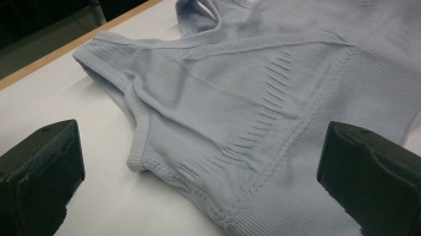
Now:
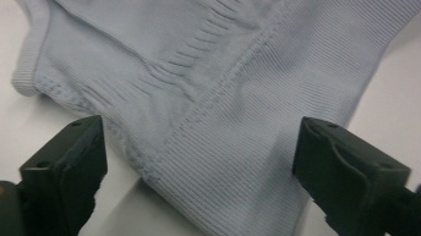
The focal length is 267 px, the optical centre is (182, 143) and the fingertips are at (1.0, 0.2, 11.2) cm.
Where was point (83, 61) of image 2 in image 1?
[176, 147]
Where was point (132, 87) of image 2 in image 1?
[211, 163]
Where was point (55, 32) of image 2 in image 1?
[155, 128]
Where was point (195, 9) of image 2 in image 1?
[250, 107]
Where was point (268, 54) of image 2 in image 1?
[309, 136]
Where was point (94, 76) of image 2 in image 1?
[185, 157]
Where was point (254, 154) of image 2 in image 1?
[306, 209]
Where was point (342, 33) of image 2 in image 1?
[368, 116]
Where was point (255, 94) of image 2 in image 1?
[302, 165]
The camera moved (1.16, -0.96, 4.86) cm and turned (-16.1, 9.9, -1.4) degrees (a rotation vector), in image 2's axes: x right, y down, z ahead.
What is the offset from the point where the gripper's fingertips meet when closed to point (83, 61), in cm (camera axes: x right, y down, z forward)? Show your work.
In image 1: (176, 147)
Lens distortion: small
Corrected for the turn = (176, 147) rotated by (16.1, -9.9, 1.4) degrees = (129, 69)
Disparity in x = 129 - 83 = 46 px
Pixels from centre = 129 - 182 = -53 px
Depth = (focal length × move right - pixels from centre × move ahead) / disparity = (267 × 1.16 - (-53) × 4.86) / 46 = (309.72 - (-257.58)) / 46 = 567.3 / 46 = 12.3 cm
Right of the camera = (x - centre x) × depth / focal length = (83 - 182) × 12.3 / 267 = -4.6 cm
Down from the camera = (y - centre y) × depth / focal length = (61 - 143) × 12.3 / 267 = -3.8 cm
Offset = (right, down, depth) - fingertips = (-4.6, -3.8, 12.3) - (1.0, 0.2, 11.2) = (-5.6, -4.0, 1.1) cm
Between the fingers? no
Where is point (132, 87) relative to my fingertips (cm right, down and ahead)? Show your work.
In image 1: (211, 163)
Lens distortion: small
Corrected for the turn = (211, 163) rotated by (16.1, -9.9, 1.4) degrees = (165, 87)
Disparity in x = 165 - 132 = 33 px
Pixels from centre = 165 - 182 = -17 px
Depth = (focal length × move right - pixels from centre × move ahead) / disparity = (267 × 1.16 - (-17) × 4.86) / 33 = (309.72 - (-82.62)) / 33 = 392.34 / 33 = 11.9 cm
Right of the camera = (x - centre x) × depth / focal length = (132 - 182) × 11.9 / 267 = -2.2 cm
Down from the camera = (y - centre y) × depth / focal length = (87 - 143) × 11.9 / 267 = -2.5 cm
Offset = (right, down, depth) - fingertips = (-2.2, -2.5, 11.9) - (1.0, 0.2, 11.2) = (-3.2, -2.7, 0.7) cm
Between the fingers? no
